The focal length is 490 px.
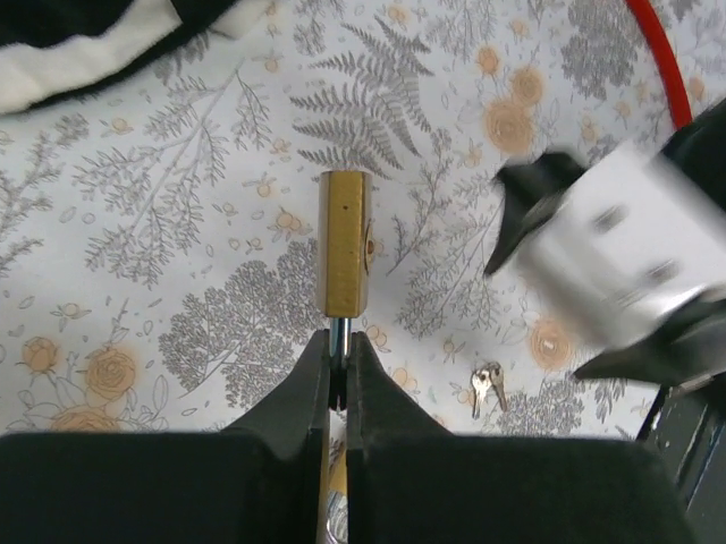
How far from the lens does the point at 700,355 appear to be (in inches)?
7.16

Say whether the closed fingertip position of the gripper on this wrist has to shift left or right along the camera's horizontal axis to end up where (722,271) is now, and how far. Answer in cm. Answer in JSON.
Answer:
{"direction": "right", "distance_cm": 10.3}

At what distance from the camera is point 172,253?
29.8cm

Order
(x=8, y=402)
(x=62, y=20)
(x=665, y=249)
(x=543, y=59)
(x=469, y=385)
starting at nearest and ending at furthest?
(x=665, y=249), (x=8, y=402), (x=62, y=20), (x=469, y=385), (x=543, y=59)

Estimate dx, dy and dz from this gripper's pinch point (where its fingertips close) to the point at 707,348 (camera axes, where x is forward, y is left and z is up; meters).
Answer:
(0.031, -0.132, -0.008)

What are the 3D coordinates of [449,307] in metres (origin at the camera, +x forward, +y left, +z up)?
(0.354, -0.062, -0.026)

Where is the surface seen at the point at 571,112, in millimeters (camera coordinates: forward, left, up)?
(409, -172, 132)

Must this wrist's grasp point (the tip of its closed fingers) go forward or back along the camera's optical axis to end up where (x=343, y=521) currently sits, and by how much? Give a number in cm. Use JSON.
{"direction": "back", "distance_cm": 9.1}

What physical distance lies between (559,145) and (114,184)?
0.334m

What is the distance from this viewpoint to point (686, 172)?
19.1 centimetres

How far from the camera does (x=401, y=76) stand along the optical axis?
363mm

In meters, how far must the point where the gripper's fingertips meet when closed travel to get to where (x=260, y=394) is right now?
0.177

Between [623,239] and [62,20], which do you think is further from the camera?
[62,20]

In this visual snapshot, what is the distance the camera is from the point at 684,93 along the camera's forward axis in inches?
17.24

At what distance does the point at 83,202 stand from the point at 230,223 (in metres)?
0.087

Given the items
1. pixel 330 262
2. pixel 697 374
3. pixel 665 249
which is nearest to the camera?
pixel 330 262

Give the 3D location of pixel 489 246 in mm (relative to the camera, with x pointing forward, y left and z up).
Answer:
(370, -95, 19)

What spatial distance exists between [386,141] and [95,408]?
25.6cm

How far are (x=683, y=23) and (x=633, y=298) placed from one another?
0.465 meters

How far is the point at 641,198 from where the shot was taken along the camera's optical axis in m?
0.137

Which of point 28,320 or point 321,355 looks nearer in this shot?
point 321,355

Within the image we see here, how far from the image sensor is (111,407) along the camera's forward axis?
0.912 ft

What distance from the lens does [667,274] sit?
0.133 m

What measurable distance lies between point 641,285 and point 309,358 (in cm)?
9.1

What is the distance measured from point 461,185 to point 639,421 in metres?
0.240

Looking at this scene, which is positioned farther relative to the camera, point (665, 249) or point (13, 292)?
point (13, 292)

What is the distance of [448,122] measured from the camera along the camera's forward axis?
1.216 feet
